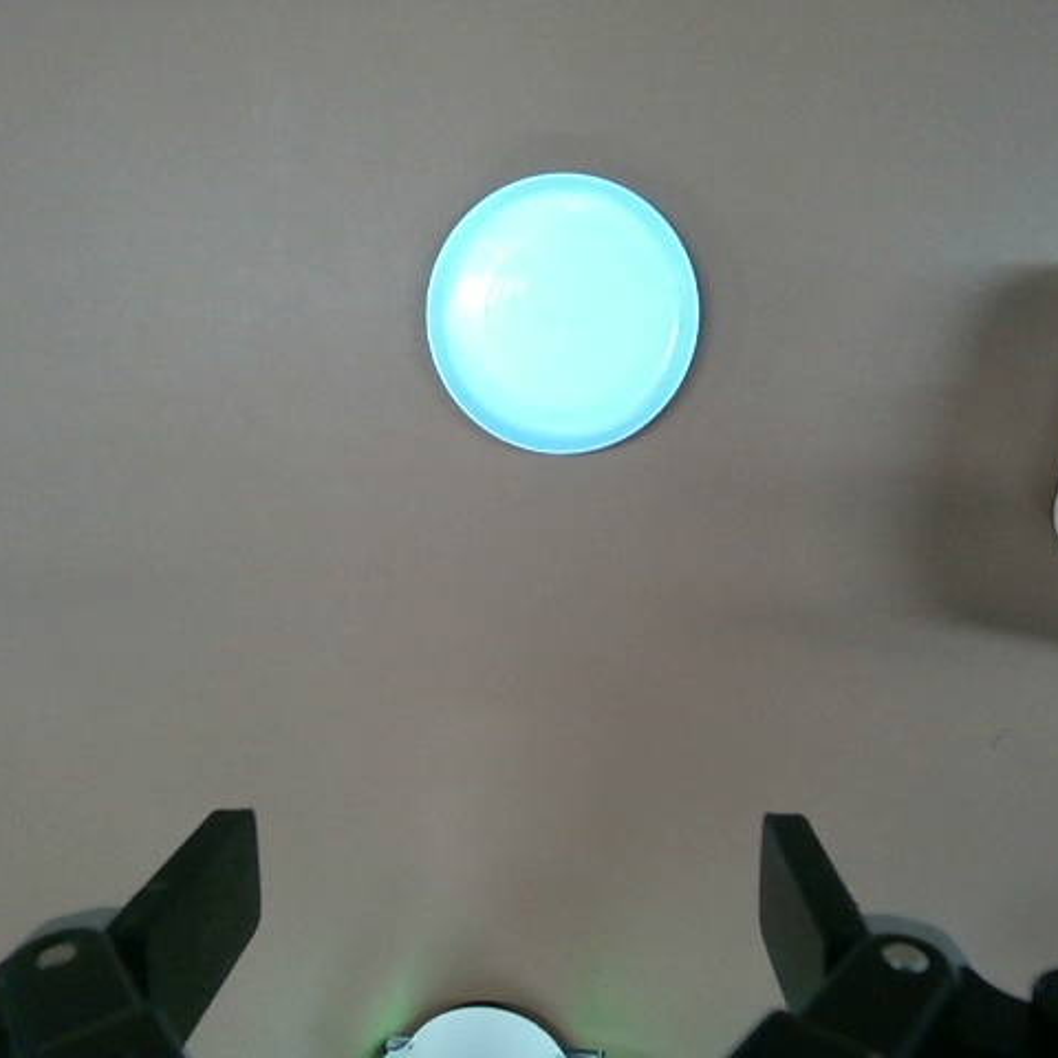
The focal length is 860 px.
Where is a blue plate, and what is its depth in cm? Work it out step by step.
Location: (563, 292)
Endpoints: (563, 175), (563, 452)
Apparent size = 452 − 175 = 277 px
Actual size ≈ 18.4 cm
Distance from the camera = focal length × actual size / apparent size = 860 × 18.4 / 277 = 57.1 cm
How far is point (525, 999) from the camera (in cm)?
71.2
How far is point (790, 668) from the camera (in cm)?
63.7
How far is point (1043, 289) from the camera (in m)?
0.57
